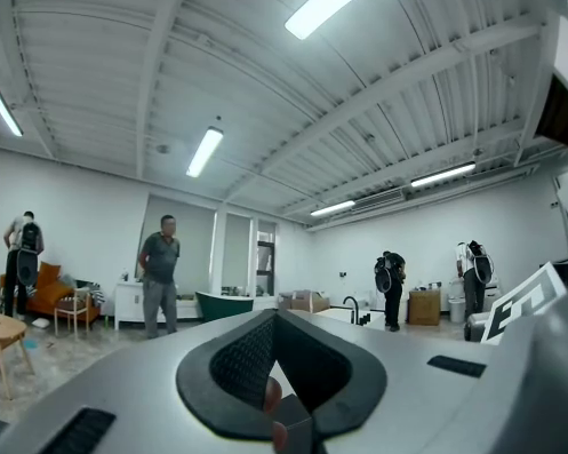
I need to know which of the surface at column 191, row 210 and the surface at column 130, row 247 is farther from the camera.
the surface at column 191, row 210
I need to know which of the surface at column 397, row 84 and the surface at column 329, row 270 is farther from the camera.
the surface at column 329, row 270
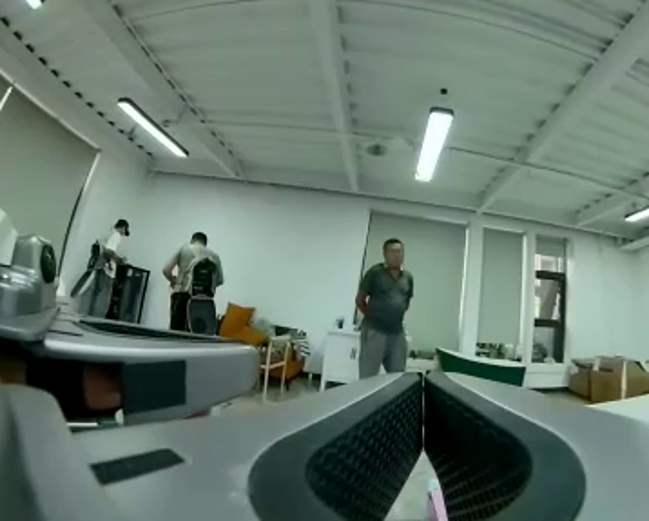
I need to know which of the surface at column 285, row 106 and the surface at column 542, row 378 is farther from the camera.
the surface at column 542, row 378
I need to know which of the surface at column 470, row 40 and the surface at column 247, row 198 is farther from the camera.
the surface at column 247, row 198
